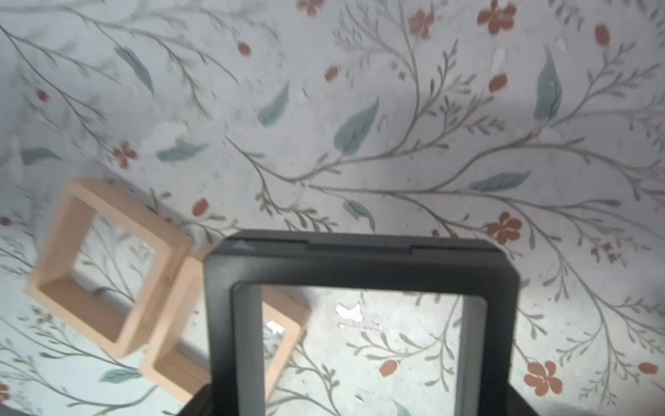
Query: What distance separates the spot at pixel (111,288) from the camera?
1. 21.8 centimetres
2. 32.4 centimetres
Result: 1. 21.8 centimetres
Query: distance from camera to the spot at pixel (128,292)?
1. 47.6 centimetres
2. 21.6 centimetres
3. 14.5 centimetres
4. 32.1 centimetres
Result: 2. 21.6 centimetres
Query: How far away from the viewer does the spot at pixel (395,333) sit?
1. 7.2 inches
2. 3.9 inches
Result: 1. 7.2 inches
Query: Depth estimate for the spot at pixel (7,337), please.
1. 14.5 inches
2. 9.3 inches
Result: 2. 9.3 inches
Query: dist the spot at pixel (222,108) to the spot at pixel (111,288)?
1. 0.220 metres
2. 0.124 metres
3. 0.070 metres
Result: 2. 0.124 metres
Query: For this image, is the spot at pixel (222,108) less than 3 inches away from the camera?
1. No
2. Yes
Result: 1. No
